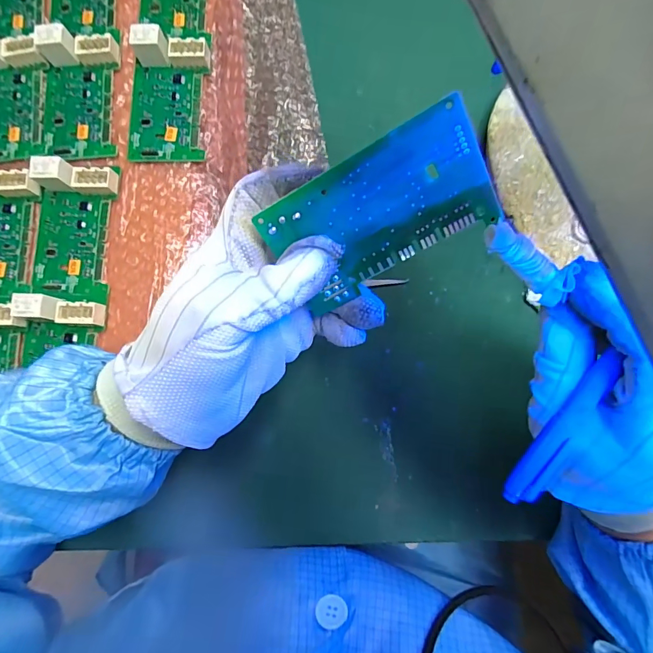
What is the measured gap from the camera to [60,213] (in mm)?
312

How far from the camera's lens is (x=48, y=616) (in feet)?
0.750

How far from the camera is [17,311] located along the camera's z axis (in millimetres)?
283

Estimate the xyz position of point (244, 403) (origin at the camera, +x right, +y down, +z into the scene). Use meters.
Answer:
(-0.044, 0.041, 0.222)

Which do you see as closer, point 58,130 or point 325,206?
point 325,206

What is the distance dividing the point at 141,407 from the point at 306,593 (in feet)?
0.555

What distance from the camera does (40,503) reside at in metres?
0.206

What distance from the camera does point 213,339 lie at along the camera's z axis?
0.177 metres

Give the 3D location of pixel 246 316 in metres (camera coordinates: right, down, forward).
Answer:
(-0.034, -0.004, 0.178)

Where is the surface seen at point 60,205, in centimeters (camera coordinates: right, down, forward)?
(-20.1, -9.1, 31.3)

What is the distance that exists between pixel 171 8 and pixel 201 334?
312mm

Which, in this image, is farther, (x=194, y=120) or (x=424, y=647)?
(x=194, y=120)

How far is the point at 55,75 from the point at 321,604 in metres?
0.432

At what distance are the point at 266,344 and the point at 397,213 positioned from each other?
0.092m

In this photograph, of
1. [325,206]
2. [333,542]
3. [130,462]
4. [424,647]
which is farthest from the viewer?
[333,542]

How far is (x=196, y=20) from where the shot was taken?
330 mm

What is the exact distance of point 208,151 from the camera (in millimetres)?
319

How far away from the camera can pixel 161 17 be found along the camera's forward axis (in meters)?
0.332

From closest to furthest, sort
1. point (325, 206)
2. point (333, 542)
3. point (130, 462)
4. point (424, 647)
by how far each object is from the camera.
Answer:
point (325, 206)
point (130, 462)
point (424, 647)
point (333, 542)

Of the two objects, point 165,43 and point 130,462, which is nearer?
point 130,462

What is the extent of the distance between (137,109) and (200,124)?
50 millimetres

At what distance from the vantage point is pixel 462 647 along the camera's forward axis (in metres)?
0.252

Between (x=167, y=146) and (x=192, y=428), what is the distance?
0.223 m
